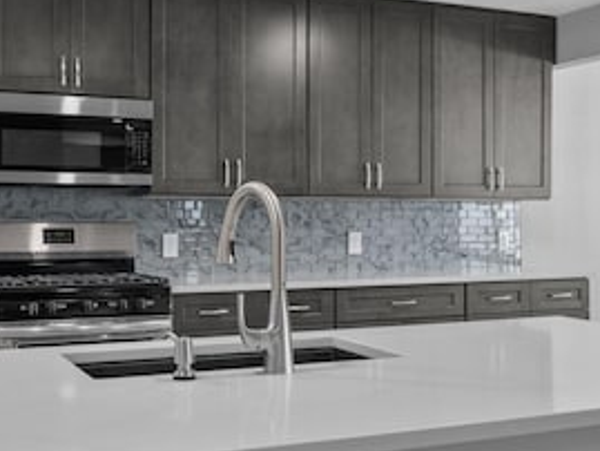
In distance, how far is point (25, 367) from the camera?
6.65 feet

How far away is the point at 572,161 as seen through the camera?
5733 millimetres

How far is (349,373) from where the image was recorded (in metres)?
1.97

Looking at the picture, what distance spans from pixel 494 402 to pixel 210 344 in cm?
86

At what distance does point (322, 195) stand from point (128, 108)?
43.2 inches

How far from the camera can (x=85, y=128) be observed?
13.7 ft

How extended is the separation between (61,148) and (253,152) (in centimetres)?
94

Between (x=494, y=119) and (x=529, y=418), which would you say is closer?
(x=529, y=418)

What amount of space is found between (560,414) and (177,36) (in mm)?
3149

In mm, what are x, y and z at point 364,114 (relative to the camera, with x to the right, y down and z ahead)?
(331, -571, 4868)

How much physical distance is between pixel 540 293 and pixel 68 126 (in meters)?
2.65

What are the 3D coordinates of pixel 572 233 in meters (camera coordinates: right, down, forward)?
(1.64, 0.04, 5.76)

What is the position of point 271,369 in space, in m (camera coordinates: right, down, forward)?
(-0.06, 0.31, 2.05)

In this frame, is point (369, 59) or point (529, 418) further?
point (369, 59)

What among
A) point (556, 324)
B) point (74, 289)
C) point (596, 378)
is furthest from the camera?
point (74, 289)

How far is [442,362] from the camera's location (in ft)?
6.95

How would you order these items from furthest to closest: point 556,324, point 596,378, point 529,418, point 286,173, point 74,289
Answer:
1. point 286,173
2. point 74,289
3. point 556,324
4. point 596,378
5. point 529,418

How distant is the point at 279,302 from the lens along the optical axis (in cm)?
203

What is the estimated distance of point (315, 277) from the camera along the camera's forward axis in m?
5.11

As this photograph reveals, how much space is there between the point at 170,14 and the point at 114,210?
101 centimetres

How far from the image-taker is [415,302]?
4.75m

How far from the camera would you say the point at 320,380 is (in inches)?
74.2

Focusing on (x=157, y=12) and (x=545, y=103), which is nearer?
(x=157, y=12)
